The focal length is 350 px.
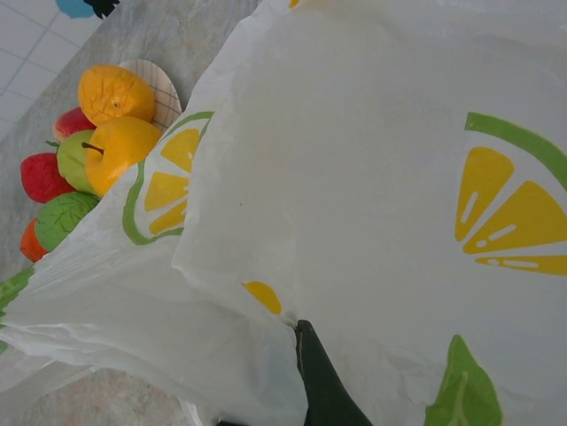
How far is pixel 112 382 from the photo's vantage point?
0.36 metres

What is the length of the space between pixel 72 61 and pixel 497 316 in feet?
2.02

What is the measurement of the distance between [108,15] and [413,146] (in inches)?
19.77

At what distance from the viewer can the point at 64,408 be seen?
0.40 metres

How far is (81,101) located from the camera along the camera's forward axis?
0.34 metres

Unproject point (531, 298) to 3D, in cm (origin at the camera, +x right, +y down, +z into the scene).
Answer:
(13.0, 4.5, 18.2)

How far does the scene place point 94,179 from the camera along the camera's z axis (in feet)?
0.98

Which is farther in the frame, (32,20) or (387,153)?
(32,20)

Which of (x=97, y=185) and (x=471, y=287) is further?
(x=97, y=185)

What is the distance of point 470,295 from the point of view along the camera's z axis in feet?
0.64

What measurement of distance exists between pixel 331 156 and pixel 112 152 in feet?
0.60

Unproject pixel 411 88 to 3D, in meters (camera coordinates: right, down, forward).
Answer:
(0.078, -0.079, 0.217)

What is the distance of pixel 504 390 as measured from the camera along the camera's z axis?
180mm

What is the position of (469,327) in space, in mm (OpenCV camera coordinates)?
(102, 64, 191)

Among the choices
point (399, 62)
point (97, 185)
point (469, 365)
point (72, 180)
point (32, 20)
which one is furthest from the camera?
point (32, 20)

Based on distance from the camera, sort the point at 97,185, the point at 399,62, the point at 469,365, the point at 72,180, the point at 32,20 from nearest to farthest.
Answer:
the point at 469,365 → the point at 399,62 → the point at 97,185 → the point at 72,180 → the point at 32,20

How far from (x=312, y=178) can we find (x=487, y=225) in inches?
4.18

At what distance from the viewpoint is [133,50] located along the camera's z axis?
0.42 meters

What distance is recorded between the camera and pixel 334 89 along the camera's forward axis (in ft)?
0.73

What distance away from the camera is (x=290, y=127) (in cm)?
22.5

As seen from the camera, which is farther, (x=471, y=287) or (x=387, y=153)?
(x=387, y=153)

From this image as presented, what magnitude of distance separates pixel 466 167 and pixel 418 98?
2.06 inches

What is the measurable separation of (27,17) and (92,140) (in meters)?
0.32
